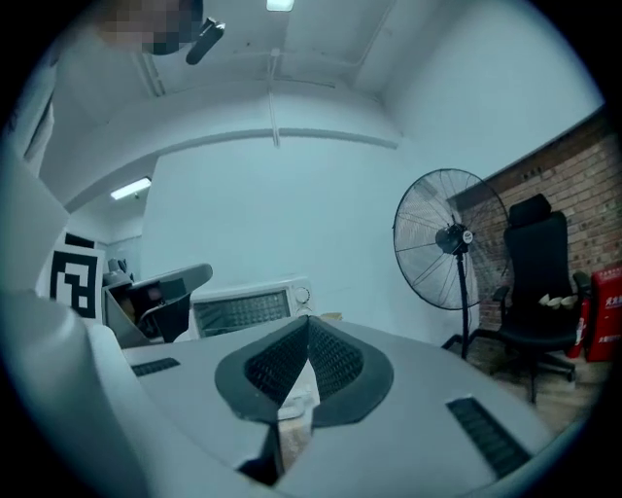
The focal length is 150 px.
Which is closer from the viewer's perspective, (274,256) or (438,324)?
(274,256)

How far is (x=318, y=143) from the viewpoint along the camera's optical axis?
1059 mm

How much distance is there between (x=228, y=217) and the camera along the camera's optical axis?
31.78 inches

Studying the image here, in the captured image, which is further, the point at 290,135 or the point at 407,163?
the point at 407,163

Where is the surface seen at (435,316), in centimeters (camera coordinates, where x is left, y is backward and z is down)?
(-106.9, -95.4, 60.7)

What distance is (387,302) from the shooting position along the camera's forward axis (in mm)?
891

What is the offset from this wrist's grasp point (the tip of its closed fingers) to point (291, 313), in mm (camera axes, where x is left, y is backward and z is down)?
(54, -320, 157)

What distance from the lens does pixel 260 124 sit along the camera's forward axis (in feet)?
3.08

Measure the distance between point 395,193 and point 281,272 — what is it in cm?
111.0

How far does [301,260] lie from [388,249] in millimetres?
623

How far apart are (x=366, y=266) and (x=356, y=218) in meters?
0.34

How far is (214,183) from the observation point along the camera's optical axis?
82.8 cm

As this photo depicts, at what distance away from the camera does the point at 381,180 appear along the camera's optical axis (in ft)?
3.63

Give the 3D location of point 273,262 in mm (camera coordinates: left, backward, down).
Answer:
(209, -809, 93)

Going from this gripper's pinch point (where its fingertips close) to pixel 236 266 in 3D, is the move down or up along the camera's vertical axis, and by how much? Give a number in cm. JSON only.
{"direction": "down", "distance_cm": 6.1}

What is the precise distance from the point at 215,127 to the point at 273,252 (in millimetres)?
1123

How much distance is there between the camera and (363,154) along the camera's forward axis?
1.14 m

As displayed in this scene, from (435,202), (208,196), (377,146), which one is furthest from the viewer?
(377,146)

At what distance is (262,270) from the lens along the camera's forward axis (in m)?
0.79

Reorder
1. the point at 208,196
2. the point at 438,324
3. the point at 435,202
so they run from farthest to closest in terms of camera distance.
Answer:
1. the point at 438,324
2. the point at 208,196
3. the point at 435,202

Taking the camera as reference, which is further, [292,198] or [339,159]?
[339,159]

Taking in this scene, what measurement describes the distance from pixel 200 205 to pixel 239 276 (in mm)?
520

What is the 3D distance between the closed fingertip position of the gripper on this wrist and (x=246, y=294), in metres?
0.37

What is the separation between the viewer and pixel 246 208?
839 mm

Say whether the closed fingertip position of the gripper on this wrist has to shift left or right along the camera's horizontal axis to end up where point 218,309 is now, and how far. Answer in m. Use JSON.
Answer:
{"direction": "left", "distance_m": 0.297}

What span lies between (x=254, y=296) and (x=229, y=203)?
64.9 cm

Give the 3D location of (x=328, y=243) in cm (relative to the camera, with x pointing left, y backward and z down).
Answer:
(-11.3, -89.6, -1.2)
